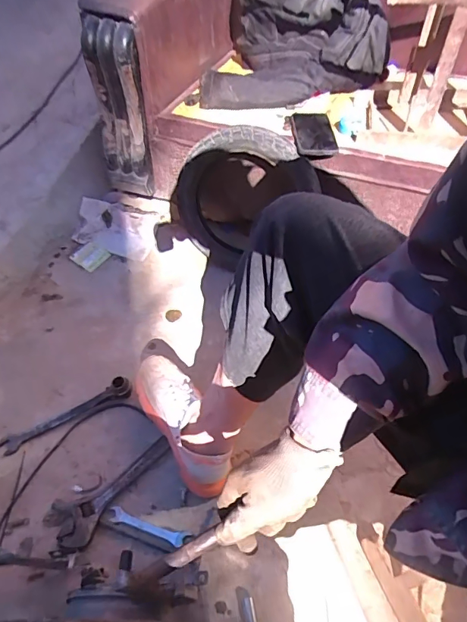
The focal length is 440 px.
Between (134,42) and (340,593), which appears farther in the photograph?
(134,42)

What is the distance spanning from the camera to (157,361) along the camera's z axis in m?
0.82

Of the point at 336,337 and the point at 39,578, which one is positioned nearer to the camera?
the point at 336,337

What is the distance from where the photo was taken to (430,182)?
0.93 meters

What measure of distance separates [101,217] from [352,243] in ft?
3.05

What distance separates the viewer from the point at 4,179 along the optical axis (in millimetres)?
1173

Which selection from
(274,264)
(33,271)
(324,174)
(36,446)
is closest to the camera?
(274,264)

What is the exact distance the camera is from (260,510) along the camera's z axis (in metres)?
0.40

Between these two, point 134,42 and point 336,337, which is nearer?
point 336,337

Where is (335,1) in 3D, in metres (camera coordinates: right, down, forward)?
(0.219, -0.670, 0.976)

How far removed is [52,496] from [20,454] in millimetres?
118

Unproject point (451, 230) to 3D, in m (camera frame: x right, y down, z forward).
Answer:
(0.173, -0.064, 0.357)

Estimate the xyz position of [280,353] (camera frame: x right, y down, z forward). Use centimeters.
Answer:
(6.2, 5.8, 58.9)

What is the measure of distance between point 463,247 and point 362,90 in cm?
82.1

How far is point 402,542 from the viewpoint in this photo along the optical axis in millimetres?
378

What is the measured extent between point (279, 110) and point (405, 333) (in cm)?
77.1

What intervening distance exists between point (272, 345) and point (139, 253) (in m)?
0.69

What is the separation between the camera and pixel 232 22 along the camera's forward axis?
1.11 metres

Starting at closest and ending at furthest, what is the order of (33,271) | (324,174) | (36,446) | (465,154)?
(465,154), (36,446), (324,174), (33,271)

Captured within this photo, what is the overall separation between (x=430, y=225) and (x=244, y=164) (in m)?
0.69

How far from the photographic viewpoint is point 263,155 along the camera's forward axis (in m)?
0.91

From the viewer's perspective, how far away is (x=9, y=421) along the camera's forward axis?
85.8 centimetres

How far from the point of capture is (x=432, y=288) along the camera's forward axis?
38.0 centimetres
